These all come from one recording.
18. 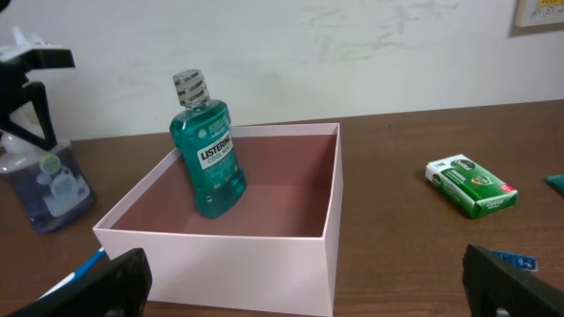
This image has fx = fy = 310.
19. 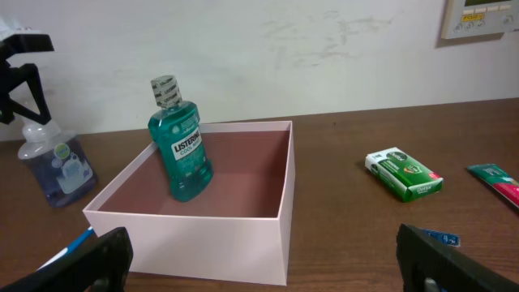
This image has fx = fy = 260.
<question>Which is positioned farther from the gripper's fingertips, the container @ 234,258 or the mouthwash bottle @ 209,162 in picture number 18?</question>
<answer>The mouthwash bottle.</answer>
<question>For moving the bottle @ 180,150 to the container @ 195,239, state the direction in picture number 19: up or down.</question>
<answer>Down.</answer>
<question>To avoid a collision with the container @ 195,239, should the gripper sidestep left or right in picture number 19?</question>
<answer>Right.</answer>
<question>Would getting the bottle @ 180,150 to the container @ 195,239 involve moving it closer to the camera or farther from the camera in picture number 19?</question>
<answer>Closer.</answer>
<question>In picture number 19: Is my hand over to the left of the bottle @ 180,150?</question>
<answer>No.</answer>
